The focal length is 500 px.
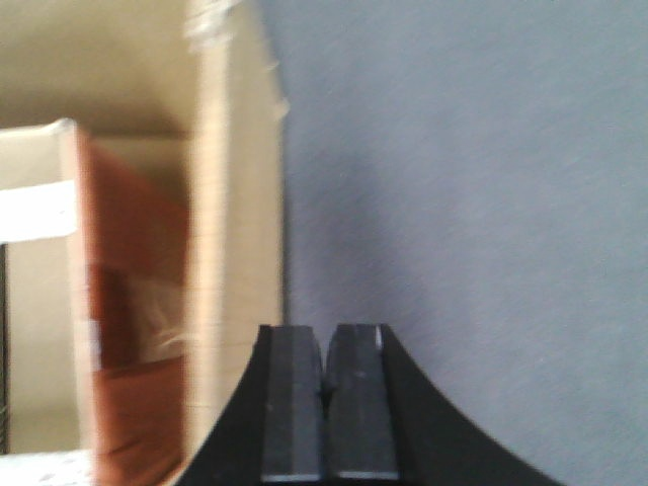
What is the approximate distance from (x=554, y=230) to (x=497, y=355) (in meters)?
0.10

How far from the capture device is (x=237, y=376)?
19.7 centimetres

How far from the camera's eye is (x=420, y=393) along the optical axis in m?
0.09

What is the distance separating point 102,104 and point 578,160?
32.9cm

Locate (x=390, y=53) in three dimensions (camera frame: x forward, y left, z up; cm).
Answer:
(39.3, -5.1, 13.7)

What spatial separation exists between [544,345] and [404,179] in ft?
0.48

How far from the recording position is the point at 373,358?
0.341ft

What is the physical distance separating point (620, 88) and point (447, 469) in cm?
38.4

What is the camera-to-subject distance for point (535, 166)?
0.36m

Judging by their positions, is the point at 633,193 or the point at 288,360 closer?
the point at 288,360

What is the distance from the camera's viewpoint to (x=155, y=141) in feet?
1.23

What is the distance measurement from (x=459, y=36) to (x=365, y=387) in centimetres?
35.7

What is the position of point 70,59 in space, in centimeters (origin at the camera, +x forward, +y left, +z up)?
(28.5, 14.4, 9.6)

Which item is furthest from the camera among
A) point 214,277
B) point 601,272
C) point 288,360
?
point 601,272

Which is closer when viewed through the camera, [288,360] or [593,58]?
[288,360]

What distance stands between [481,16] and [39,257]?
0.36 m

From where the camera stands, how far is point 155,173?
0.38 meters

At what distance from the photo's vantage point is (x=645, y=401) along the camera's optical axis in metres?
0.32

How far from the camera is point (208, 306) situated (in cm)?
18.3

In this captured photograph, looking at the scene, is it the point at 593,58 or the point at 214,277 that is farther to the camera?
the point at 593,58

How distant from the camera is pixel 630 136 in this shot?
0.36 meters

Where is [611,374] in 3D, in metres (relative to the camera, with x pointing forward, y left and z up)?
(0.326, -0.185, -0.095)

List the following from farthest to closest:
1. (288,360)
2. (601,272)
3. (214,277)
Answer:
(601,272)
(214,277)
(288,360)
